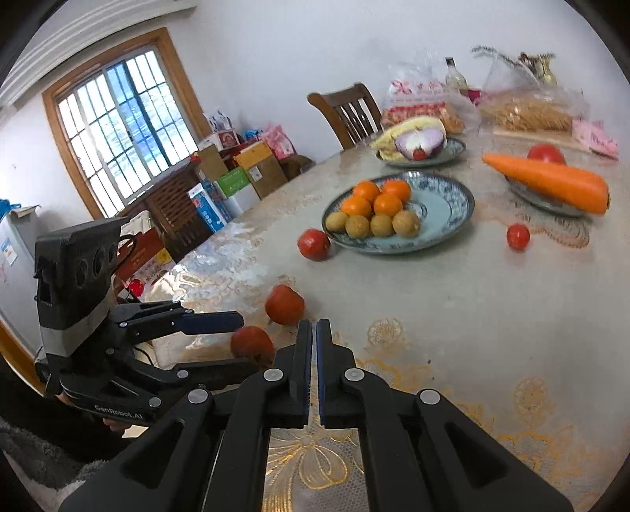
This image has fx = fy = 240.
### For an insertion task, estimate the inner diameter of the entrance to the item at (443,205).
~0.161 meters

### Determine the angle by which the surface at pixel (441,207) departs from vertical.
~86°

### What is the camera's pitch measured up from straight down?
~57°

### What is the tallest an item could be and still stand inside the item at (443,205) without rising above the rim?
~0.013 meters

